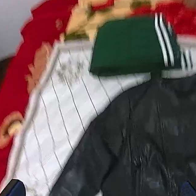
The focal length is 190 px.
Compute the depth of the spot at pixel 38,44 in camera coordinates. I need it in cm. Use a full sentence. The z-distance from the camera to the spot at pixel 38,44 is 102.3 cm.
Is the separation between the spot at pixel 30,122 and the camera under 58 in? Yes.
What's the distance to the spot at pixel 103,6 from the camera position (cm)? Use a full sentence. The spot at pixel 103,6 has a depth from the camera of 104.4 cm.
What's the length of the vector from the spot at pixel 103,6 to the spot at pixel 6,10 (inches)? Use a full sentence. A straight line from the spot at pixel 103,6 to the spot at pixel 6,10 would be 37.1 in long.
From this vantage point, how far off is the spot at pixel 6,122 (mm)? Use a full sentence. Along the camera's viewing axis, the spot at pixel 6,122 is 777 mm out.
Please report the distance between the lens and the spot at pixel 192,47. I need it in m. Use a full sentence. Measured from the camera, the spot at pixel 192,47 is 0.670 m away.
